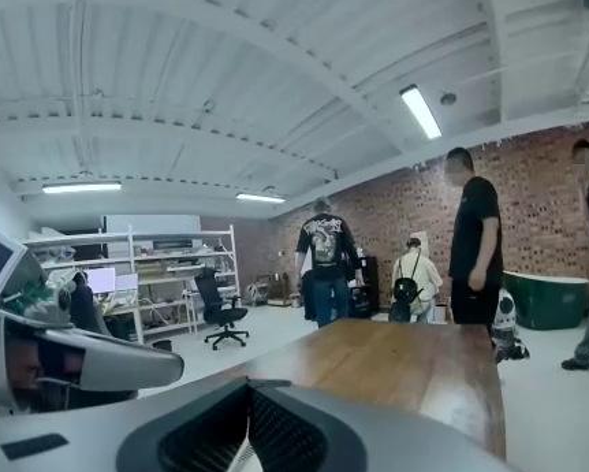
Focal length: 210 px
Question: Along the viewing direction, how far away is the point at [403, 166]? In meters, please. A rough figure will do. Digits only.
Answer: 3.3

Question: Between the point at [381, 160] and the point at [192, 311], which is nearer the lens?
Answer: point at [192, 311]

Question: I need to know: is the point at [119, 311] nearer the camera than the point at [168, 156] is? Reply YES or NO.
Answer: YES

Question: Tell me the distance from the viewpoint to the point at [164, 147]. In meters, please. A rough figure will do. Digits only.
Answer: 2.4

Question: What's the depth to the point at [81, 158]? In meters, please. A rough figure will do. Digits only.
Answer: 1.9

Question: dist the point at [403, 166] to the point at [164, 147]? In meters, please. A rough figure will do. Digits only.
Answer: 3.5

